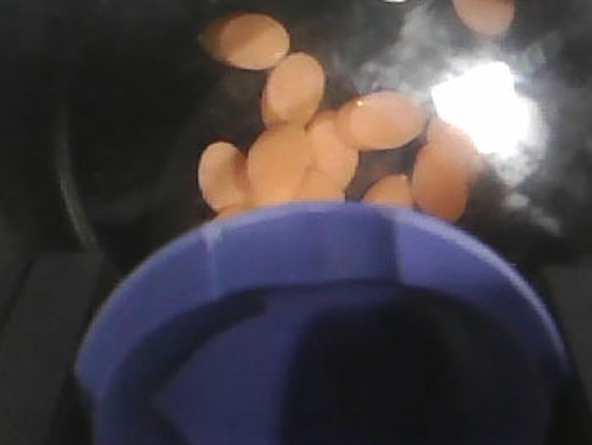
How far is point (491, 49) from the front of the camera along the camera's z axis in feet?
0.779

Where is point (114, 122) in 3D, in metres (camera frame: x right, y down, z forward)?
(-0.055, -0.030, 0.251)

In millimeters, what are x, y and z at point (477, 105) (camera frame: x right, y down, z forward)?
(54, -34, 243)

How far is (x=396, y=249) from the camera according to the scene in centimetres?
9.6

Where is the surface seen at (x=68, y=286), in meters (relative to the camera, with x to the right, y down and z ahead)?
(-0.028, 0.008, 0.106)

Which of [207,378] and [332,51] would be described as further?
[332,51]

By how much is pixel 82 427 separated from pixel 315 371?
28 mm

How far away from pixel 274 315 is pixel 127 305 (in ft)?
0.056

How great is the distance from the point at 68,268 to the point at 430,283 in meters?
0.047

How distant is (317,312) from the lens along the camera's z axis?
0.101 meters

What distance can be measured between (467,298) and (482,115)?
0.508 feet

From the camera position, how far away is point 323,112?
9.70 inches

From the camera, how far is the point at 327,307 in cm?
10.0

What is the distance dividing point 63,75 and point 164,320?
0.168 metres

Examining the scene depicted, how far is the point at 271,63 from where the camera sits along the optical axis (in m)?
0.243

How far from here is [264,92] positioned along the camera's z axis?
9.69 inches

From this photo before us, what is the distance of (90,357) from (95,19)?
0.561ft

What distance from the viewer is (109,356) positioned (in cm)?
9.9

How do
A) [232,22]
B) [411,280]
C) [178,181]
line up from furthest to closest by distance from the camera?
[178,181] → [232,22] → [411,280]

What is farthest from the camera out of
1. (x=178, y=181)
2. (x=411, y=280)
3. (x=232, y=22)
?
(x=178, y=181)

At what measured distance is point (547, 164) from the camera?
24.4 cm

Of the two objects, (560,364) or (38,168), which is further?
(38,168)
